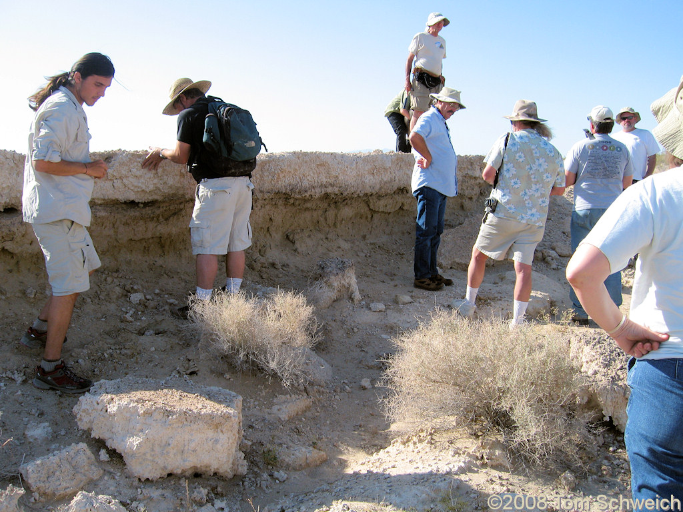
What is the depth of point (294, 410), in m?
3.352
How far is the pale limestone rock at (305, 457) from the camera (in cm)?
284.0
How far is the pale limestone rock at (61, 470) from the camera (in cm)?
231.1
